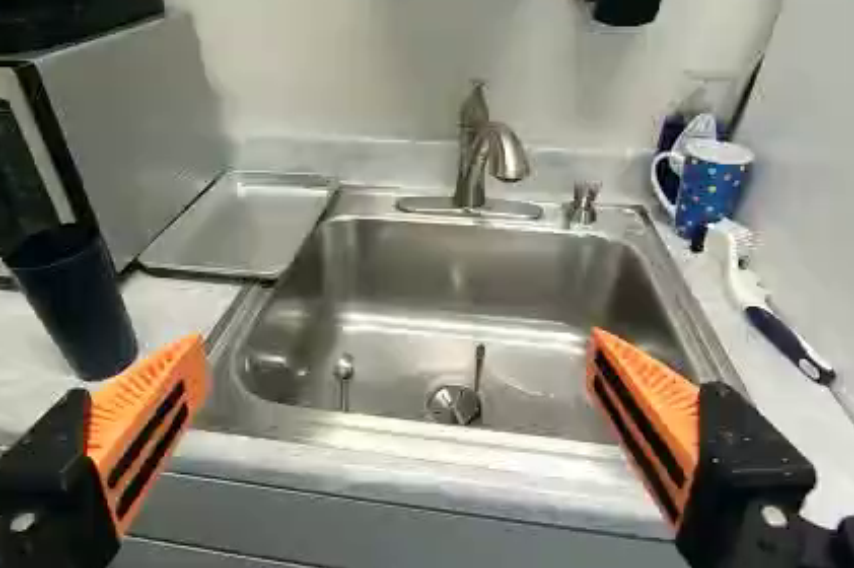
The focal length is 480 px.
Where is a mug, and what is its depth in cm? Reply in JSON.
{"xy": [715, 167], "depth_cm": 70.0}
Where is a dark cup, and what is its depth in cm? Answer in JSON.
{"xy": [61, 264], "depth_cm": 46.2}
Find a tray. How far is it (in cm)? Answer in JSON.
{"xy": [246, 228], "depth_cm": 81.2}
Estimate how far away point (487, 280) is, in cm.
86.2
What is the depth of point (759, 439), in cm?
12.1
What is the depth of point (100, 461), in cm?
11.7
